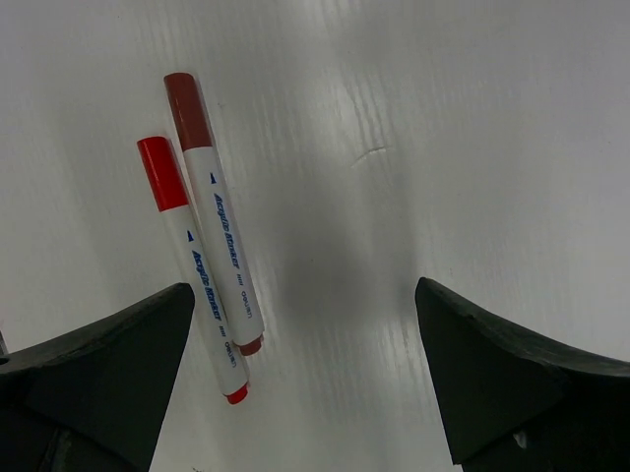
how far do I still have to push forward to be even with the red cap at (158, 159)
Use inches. 2.1 inches forward.
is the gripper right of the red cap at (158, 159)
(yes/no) Yes.
